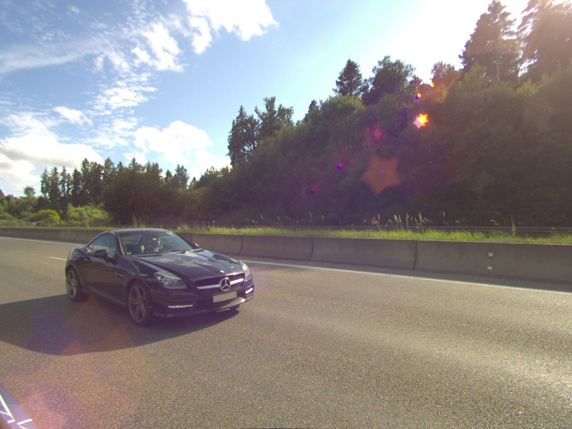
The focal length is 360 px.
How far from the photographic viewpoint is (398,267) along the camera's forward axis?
10.1 meters

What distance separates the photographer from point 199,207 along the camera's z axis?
5922 cm

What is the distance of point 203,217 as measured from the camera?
2140 inches

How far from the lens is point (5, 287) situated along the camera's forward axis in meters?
7.97

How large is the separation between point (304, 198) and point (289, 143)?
22.4 ft

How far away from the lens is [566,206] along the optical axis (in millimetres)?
24235

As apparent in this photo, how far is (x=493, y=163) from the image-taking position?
27532 mm

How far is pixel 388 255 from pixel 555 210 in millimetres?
20907

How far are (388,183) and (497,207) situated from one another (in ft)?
27.8

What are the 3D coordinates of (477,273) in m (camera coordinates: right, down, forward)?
(4.65, 1.40, 8.75)

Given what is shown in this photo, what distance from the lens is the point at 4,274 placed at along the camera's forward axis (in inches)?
400

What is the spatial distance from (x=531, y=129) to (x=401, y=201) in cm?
1104

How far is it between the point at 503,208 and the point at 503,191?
5.20 ft

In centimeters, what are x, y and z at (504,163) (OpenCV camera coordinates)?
(1902, -430, 3142)

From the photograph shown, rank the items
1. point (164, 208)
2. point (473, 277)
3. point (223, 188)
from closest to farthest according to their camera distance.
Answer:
point (473, 277) → point (223, 188) → point (164, 208)

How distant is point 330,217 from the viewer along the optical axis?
36.0 metres

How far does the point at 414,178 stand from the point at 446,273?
21.8 meters

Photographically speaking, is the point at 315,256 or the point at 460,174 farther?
the point at 460,174

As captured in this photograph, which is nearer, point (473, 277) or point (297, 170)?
point (473, 277)

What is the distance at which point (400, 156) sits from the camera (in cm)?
3060

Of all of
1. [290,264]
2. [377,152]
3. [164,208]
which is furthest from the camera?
[164,208]

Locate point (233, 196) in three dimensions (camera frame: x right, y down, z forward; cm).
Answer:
(-743, -252, 5079)

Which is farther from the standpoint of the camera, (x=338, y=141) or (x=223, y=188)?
(x=223, y=188)
